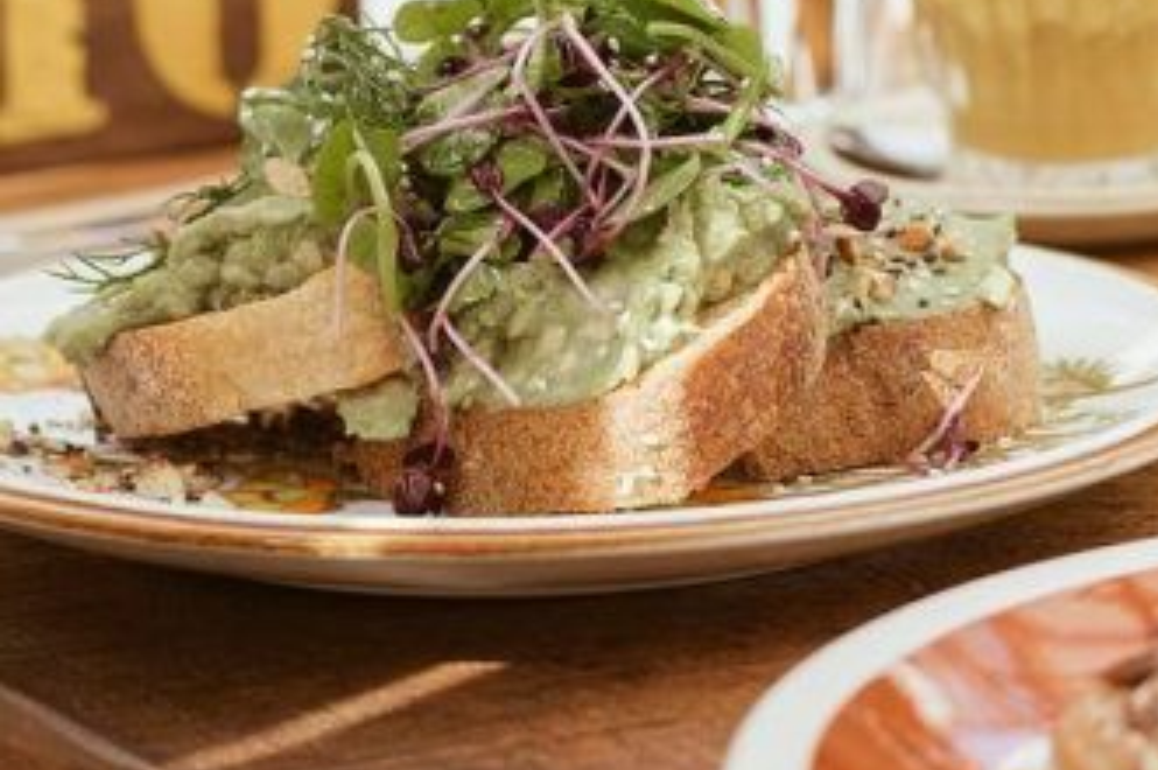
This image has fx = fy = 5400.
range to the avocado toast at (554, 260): 1.032 m
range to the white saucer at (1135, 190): 1.297 m
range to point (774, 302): 1.028 m
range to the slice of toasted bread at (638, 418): 1.009 m
